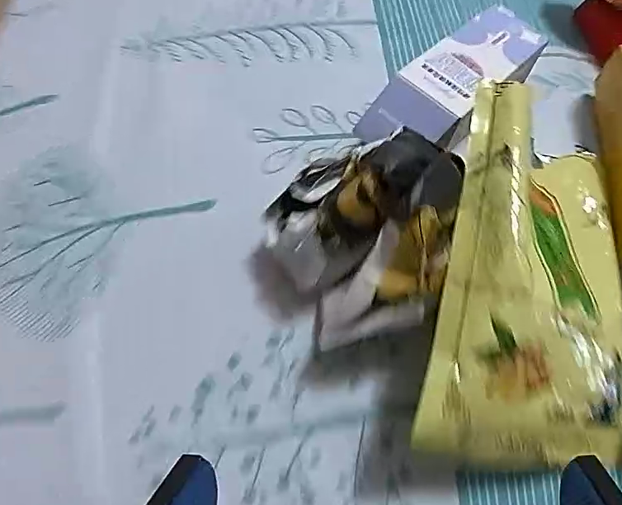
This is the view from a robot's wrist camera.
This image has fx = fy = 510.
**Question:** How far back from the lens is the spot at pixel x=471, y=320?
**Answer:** About 15.2 centimetres.

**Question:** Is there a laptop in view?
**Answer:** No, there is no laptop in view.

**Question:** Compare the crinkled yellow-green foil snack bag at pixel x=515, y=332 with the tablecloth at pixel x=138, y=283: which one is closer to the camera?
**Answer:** The crinkled yellow-green foil snack bag.

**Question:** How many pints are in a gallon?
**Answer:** Eight pints

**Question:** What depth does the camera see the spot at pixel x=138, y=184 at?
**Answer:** About 22.5 centimetres.

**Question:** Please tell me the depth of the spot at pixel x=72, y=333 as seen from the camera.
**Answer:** About 19.9 centimetres.

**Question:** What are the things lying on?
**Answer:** A white cloth with a plant print

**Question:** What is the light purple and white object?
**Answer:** It is a small box with a barcode label on it.

